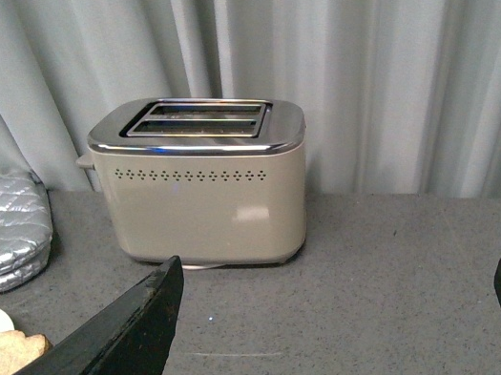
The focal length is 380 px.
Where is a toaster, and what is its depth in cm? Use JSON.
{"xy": [199, 181], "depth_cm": 42.1}
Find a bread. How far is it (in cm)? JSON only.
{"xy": [12, 352], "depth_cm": 37.1}
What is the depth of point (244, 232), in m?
0.461
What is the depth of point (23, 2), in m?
0.538
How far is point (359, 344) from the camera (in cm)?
40.2
